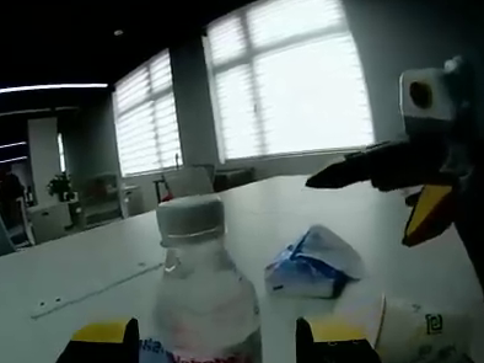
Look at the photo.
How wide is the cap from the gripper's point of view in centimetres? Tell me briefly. My estimate is 1.9 centimeters.
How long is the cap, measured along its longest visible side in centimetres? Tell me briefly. I'd say 2.9 centimeters.
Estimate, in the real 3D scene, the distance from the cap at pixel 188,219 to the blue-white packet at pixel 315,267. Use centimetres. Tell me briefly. roughly 26.7 centimeters
